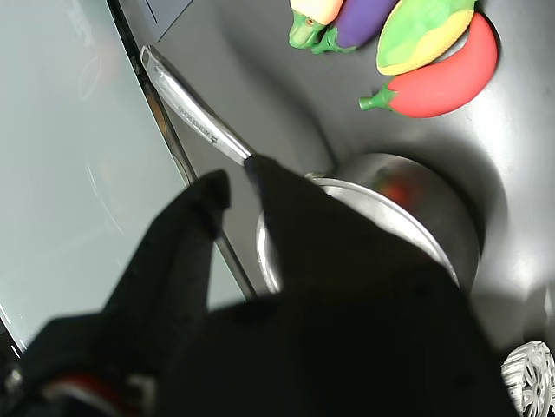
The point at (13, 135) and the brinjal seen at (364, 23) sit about 508 millimetres from each other.
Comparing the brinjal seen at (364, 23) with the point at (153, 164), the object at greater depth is the point at (153, 164).
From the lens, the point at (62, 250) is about 490 millimetres away.
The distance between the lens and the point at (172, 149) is 594 millimetres.
